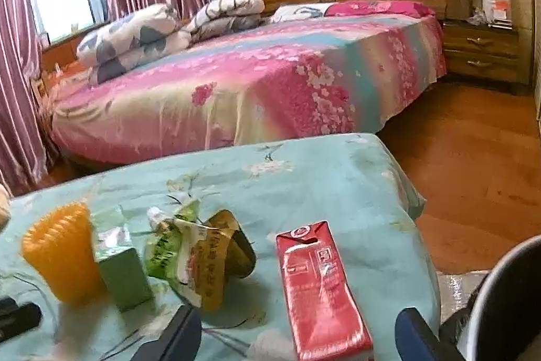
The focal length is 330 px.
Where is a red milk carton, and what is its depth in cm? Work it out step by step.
Position in the image: (326, 307)
Edge pixels: (289, 319), (355, 301)
Size in pixels = √((355 - 289)² + (319 - 301)²) = 68 px
Actual size ≈ 3.0 cm
Distance = focal length × actual size / size in pixels = 330 × 3.0 / 68 = 14.6 cm
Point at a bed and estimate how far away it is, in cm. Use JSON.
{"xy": [247, 84], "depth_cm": 65.3}
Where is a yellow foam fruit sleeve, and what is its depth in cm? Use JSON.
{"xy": [62, 254], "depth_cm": 20.1}
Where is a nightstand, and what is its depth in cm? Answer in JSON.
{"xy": [483, 57], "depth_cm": 160.3}
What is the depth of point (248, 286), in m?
0.218
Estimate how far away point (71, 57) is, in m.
1.976
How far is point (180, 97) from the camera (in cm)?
71.9
